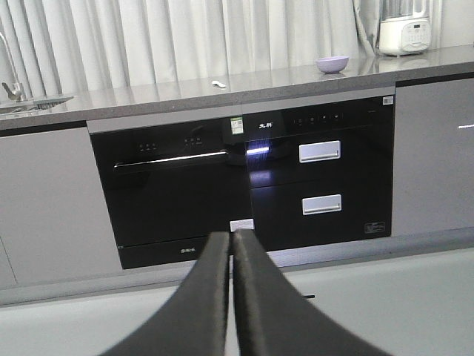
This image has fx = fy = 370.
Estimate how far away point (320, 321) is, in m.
0.07
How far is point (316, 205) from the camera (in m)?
1.55
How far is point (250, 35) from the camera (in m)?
1.94
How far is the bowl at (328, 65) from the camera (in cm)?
144.3
